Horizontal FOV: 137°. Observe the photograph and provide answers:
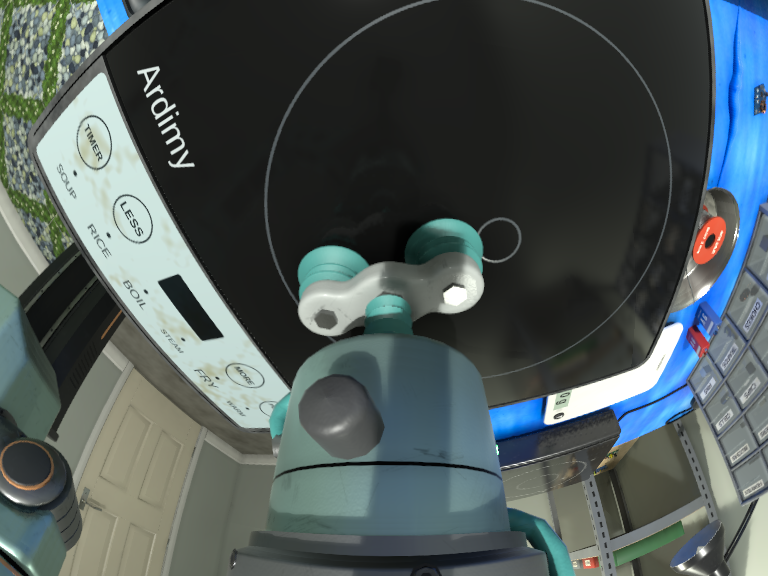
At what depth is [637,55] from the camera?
0.071m

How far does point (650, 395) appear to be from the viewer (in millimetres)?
445

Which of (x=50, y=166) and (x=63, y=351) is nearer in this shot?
(x=50, y=166)

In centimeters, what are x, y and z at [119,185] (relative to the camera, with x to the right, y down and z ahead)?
(-12.1, -4.7, 10.6)

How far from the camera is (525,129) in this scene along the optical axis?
0.317ft

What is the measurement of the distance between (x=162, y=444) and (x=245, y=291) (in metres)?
2.478

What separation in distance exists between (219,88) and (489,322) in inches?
6.16

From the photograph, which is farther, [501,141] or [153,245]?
[153,245]

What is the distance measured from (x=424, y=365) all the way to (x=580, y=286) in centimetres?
12.0

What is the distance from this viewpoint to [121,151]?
96 millimetres

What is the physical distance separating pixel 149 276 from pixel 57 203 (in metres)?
0.077

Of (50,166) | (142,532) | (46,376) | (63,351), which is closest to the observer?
(50,166)

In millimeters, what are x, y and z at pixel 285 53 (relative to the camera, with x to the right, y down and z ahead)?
(-32, -77, 82)

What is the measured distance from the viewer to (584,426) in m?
0.438

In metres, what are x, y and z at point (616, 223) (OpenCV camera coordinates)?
(0.106, -0.029, 0.117)

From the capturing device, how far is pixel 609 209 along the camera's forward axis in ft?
0.372

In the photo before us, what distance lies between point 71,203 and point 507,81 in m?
0.210

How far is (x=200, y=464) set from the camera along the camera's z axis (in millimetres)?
1993

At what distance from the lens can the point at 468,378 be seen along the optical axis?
67 mm

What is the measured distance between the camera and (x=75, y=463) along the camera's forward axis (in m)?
1.022

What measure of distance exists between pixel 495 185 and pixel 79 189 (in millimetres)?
196

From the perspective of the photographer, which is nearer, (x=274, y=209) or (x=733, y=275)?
(x=274, y=209)

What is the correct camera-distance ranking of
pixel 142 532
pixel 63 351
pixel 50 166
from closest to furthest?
pixel 50 166
pixel 63 351
pixel 142 532
